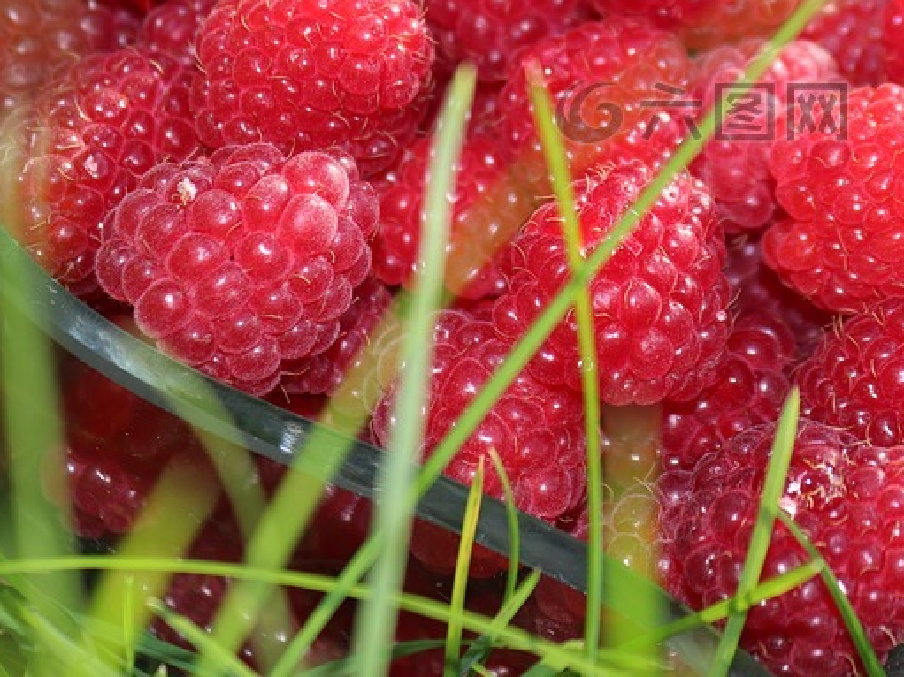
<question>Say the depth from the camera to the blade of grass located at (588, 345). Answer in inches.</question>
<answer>6.8 in</answer>
